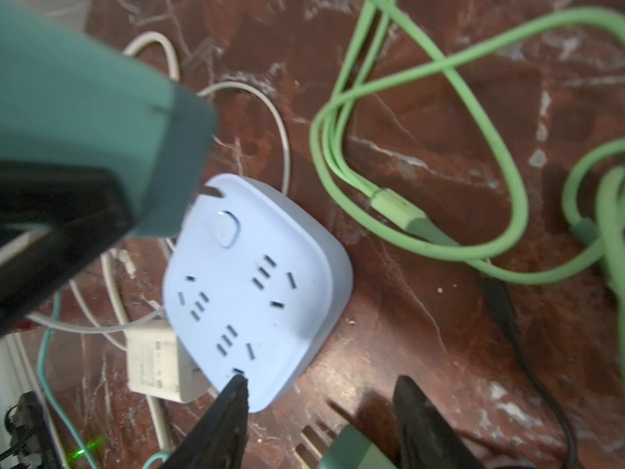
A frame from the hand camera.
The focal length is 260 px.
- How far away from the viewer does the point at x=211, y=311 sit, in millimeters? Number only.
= 144
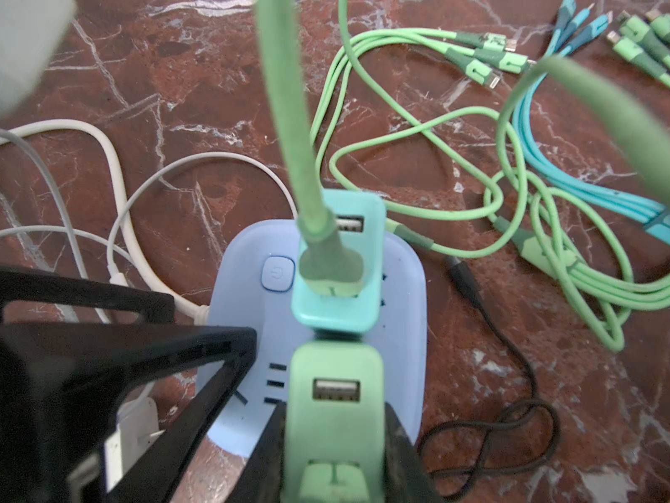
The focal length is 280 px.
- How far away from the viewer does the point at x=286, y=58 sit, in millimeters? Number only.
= 42
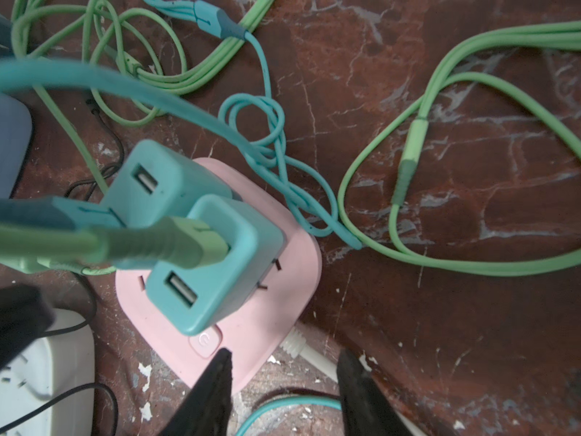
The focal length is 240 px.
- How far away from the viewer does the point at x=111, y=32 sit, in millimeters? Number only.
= 168
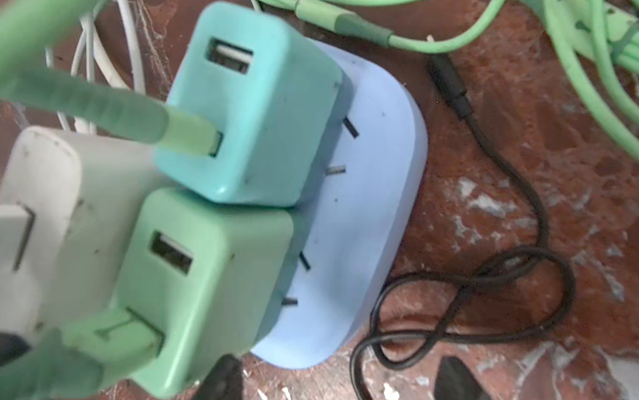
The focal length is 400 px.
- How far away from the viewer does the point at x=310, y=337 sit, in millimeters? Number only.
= 133
